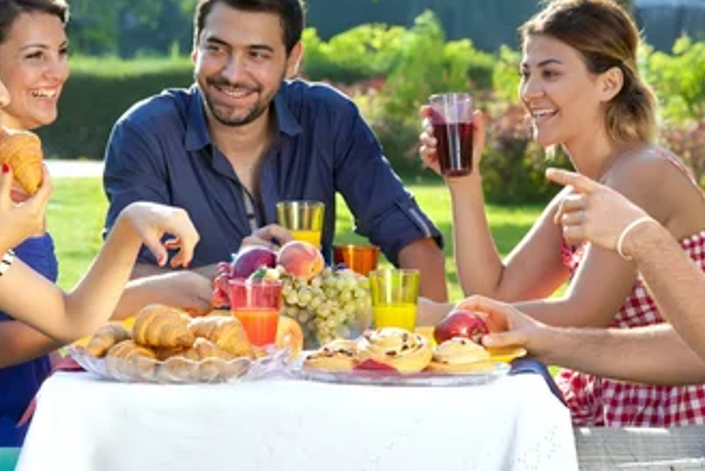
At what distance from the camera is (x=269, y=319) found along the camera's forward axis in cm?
418

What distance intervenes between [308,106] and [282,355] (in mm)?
2375

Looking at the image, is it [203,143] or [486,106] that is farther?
[486,106]

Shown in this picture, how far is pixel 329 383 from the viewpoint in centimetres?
375

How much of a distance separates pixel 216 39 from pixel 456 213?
94cm

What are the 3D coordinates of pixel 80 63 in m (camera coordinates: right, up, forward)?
(-5.15, 3.26, 36.63)

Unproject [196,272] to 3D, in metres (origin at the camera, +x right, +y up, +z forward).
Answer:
(-0.42, -0.10, 5.26)

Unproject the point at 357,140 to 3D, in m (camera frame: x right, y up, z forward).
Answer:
(0.02, 0.30, 6.23)

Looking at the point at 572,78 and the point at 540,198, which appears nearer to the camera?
the point at 572,78

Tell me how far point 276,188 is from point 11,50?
978mm

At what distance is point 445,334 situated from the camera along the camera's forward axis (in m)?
4.22

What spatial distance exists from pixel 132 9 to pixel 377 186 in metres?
52.5

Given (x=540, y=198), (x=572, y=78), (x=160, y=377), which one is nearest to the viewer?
(x=160, y=377)

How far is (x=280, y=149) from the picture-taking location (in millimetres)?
6096

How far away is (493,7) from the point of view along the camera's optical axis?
67009mm

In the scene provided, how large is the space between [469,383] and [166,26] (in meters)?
59.6

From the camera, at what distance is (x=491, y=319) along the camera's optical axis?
4333 millimetres

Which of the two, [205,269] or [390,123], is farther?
[390,123]

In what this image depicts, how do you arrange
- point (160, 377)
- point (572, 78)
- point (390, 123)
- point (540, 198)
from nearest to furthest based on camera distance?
point (160, 377)
point (572, 78)
point (540, 198)
point (390, 123)

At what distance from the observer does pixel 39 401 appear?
11.8ft

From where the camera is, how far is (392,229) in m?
6.18

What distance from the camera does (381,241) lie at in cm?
620

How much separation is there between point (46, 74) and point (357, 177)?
114cm
